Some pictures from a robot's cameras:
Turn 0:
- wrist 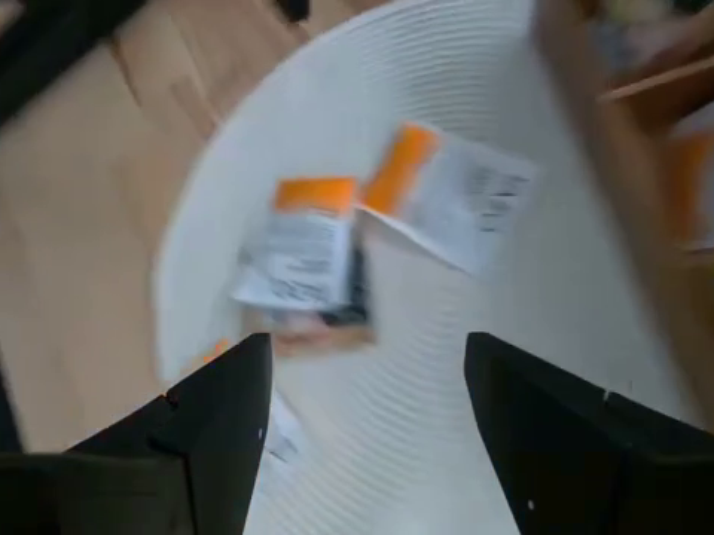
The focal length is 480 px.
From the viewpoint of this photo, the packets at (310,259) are 0.281 m away.
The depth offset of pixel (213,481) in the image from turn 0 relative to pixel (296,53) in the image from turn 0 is -0.257 m.
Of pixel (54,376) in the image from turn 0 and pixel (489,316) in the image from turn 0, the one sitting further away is pixel (54,376) in the image from turn 0.
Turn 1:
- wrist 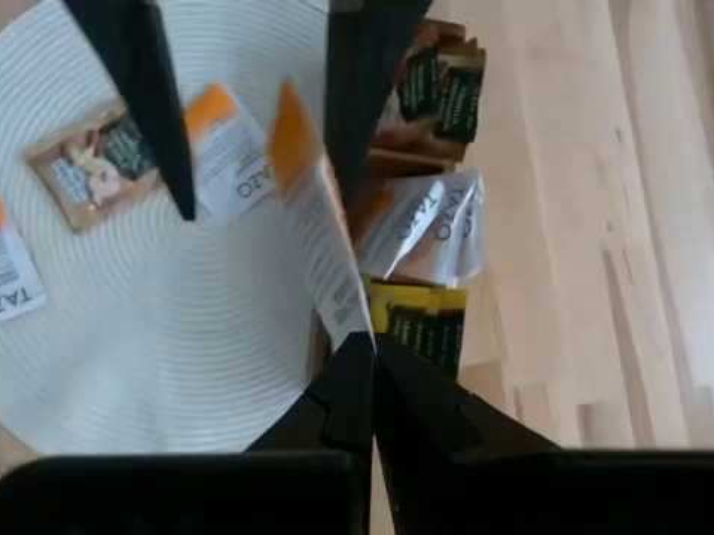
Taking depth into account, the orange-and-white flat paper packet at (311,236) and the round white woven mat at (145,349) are 0.239 m apart.
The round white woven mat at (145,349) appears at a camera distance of 0.315 m.
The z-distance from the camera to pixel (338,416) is 0.066 m.
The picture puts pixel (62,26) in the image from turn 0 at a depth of 0.367 m.
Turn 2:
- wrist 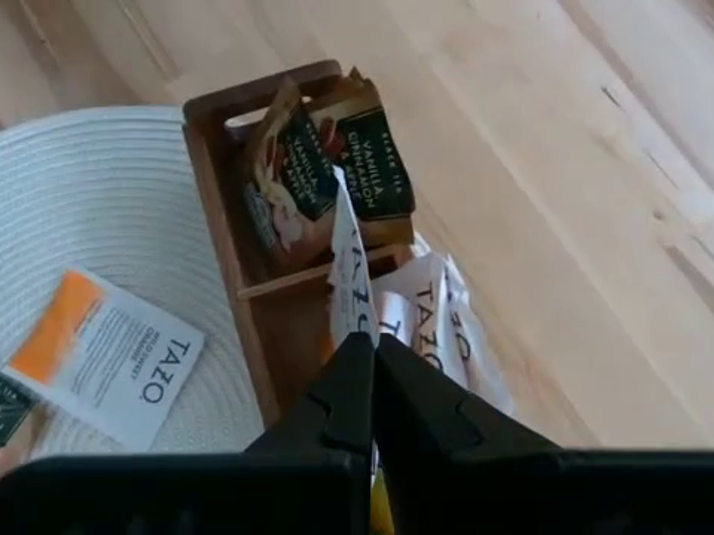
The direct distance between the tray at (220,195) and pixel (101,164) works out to 0.095 m.
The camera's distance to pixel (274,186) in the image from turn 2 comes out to 0.205 m.
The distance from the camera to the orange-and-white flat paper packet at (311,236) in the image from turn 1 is 0.126 m.
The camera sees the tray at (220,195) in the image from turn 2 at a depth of 0.207 m.
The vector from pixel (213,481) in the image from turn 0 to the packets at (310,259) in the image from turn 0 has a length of 0.218 m.
